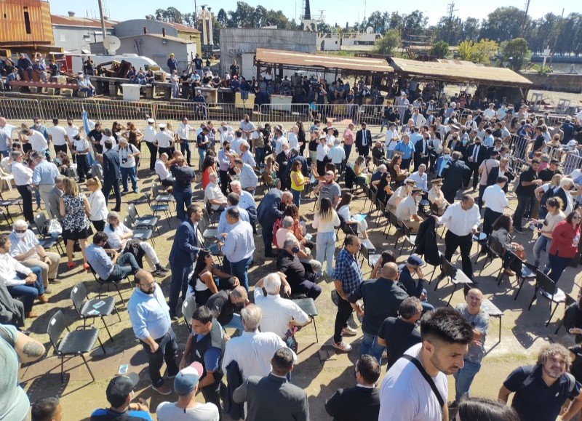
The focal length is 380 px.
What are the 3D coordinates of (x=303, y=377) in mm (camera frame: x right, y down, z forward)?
(157, 2186, 5012)

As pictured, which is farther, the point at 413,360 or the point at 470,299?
the point at 470,299

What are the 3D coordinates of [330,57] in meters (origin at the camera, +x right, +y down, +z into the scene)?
(2.66, -10.26, 25.75)

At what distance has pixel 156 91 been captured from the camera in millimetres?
23156

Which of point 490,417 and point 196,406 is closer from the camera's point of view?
point 490,417

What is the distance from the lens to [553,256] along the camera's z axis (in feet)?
22.1

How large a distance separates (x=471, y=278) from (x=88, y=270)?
7.29m

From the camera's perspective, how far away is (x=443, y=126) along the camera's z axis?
14.2 meters

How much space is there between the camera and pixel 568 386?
346 cm

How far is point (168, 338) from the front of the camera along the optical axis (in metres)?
4.61

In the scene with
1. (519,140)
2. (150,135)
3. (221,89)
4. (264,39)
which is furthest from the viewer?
(264,39)

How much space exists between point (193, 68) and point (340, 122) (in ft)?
50.7

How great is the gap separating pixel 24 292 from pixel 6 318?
3.40 feet

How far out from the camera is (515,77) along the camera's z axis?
2534cm

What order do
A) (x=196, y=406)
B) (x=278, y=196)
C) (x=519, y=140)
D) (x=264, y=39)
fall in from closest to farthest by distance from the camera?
(x=196, y=406), (x=278, y=196), (x=519, y=140), (x=264, y=39)

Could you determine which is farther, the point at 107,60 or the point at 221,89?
the point at 107,60

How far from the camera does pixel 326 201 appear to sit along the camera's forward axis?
21.2ft

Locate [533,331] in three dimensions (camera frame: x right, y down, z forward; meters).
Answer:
(3.84, 1.91, 6.07)

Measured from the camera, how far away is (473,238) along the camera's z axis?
8258mm

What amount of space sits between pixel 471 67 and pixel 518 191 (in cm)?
2189

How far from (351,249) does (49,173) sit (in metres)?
7.11

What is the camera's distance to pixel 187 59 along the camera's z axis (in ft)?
114

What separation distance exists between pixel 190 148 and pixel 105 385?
12362 millimetres
